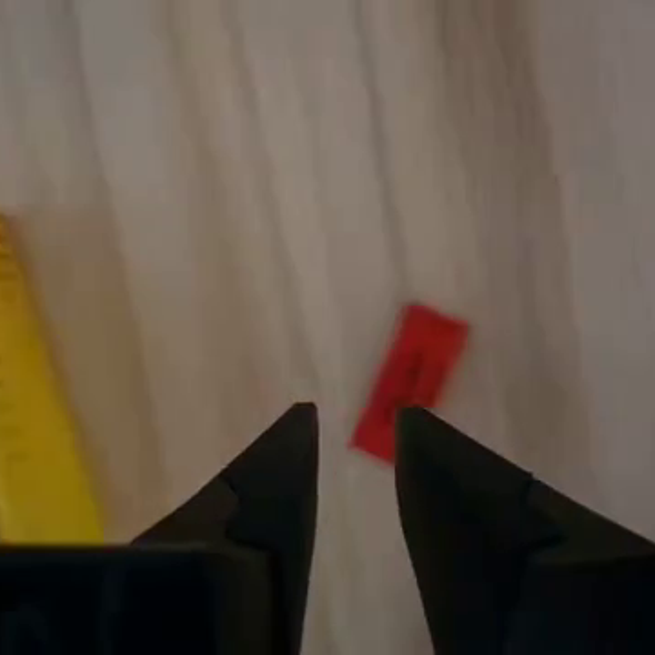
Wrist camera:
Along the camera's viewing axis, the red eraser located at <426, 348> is 18.6 cm out.
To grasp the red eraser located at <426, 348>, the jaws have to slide right.
